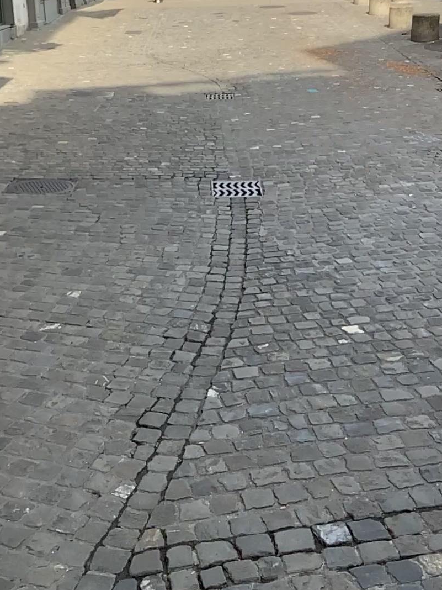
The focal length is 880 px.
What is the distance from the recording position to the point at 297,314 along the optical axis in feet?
13.7

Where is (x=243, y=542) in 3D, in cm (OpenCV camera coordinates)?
(6, 70, 256)

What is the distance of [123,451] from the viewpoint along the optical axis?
10.1 ft

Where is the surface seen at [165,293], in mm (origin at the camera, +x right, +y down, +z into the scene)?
(-285, -7, 4489)

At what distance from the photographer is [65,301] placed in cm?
438

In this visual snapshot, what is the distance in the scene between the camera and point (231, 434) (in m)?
3.16

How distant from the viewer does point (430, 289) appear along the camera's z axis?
436 centimetres

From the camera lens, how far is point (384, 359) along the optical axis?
12.0ft

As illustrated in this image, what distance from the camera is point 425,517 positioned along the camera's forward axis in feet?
8.61

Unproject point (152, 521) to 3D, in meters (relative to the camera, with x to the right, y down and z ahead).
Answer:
(-0.20, 0.67, 2.67)

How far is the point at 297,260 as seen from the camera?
4875mm

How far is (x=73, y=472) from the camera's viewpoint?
2.94 m
